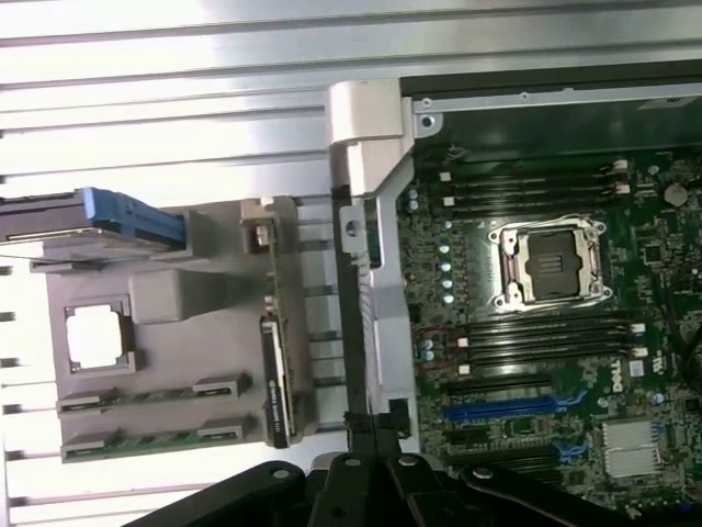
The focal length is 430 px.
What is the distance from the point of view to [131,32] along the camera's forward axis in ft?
1.248

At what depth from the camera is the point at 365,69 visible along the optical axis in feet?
1.264

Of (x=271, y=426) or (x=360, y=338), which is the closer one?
(x=271, y=426)

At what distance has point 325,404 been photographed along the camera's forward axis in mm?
375

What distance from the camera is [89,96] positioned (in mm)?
378

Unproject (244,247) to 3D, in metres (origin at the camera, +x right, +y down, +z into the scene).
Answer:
(-0.082, -0.016, 0.336)

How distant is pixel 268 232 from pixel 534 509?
24.1 cm

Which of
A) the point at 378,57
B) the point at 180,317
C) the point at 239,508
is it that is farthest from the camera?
the point at 378,57

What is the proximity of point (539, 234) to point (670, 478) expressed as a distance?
23.8cm

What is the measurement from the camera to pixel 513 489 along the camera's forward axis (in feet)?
0.310

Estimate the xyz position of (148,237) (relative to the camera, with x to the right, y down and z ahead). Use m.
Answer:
(-0.131, -0.020, 0.280)

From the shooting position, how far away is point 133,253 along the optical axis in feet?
1.048

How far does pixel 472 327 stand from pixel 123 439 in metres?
0.307

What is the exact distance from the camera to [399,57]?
386 mm

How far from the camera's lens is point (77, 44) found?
14.91 inches

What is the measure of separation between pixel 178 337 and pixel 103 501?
0.157m

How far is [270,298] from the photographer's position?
0.991 ft

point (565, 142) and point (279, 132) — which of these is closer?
point (565, 142)

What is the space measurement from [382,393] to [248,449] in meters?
0.212

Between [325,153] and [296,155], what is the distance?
0.025 meters

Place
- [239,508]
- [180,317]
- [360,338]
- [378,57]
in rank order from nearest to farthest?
[239,508]
[180,317]
[360,338]
[378,57]

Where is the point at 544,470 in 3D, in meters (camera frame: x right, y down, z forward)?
(0.165, 0.171, 0.362)

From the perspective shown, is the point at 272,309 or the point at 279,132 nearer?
the point at 272,309
